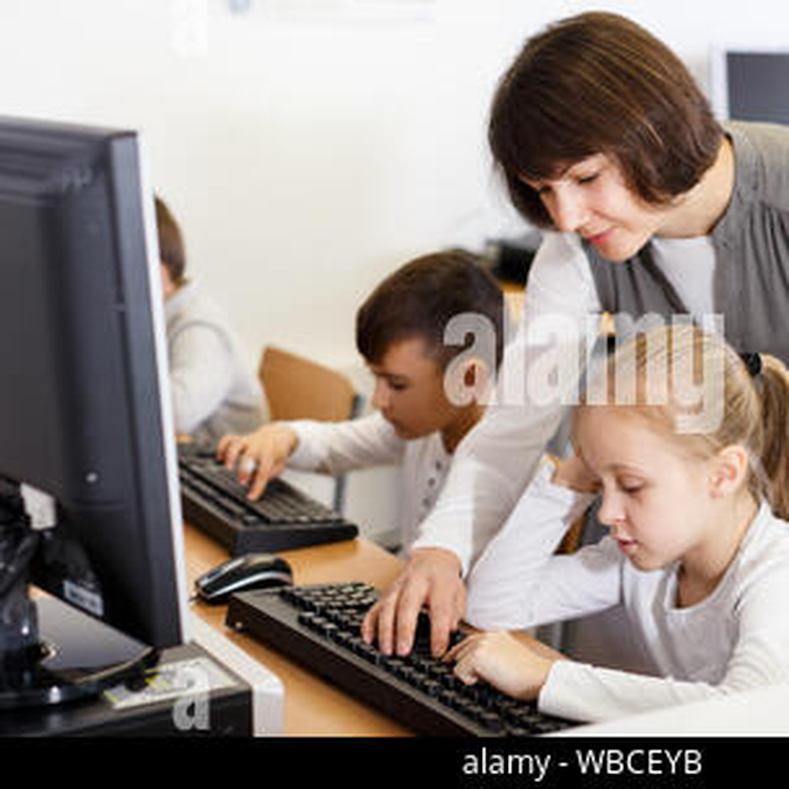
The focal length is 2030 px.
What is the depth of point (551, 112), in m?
2.275
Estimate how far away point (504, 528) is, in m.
2.482
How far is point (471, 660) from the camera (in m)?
2.075
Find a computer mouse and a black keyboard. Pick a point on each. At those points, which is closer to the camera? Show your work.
Computer mouse: pixel (242, 577), depth ≈ 236.5 cm
Black keyboard: pixel (375, 670), depth ≈ 208.7 cm
Compare the depths: 208.7 < 236.5
Closer to the camera: black keyboard
